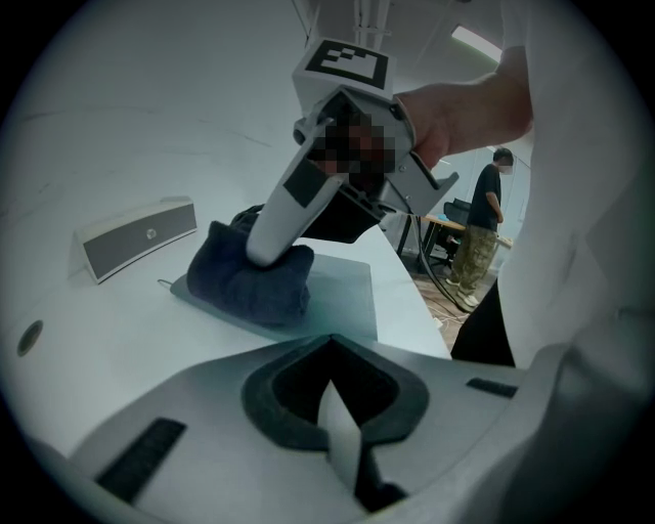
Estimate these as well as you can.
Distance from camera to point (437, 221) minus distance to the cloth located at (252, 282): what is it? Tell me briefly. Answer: From the camera, point (437, 221) is more distant than the cloth located at (252, 282) by 157.1 centimeters.
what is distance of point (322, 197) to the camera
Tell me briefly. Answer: The z-distance from the camera to point (322, 197) is 10.0 centimeters.
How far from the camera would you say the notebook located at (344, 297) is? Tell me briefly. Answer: Looking through the camera, the notebook located at (344, 297) is about 16.6 centimeters away.
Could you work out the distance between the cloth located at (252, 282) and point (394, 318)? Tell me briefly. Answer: The distance of the cloth located at (252, 282) from point (394, 318) is about 14.1 centimeters.
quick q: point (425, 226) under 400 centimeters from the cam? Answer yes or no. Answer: yes
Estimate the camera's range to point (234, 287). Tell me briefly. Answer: The depth of point (234, 287) is 10.6 centimeters.
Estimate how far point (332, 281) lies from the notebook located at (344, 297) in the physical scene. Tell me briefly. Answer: Measured in 3D, the distance from the notebook located at (344, 297) to point (332, 281) is 2.8 centimeters.
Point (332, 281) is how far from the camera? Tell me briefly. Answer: From the viewpoint of this photo, point (332, 281) is 18.7 centimeters away.
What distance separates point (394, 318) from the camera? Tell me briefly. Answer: Point (394, 318) sits 15.0 centimeters from the camera.
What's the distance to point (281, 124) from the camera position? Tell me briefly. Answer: Point (281, 124) is at a depth of 62.3 centimeters.
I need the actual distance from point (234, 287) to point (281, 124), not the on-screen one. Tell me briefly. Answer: As the crow flies, point (234, 287) to point (281, 124) is 90.2 centimeters.
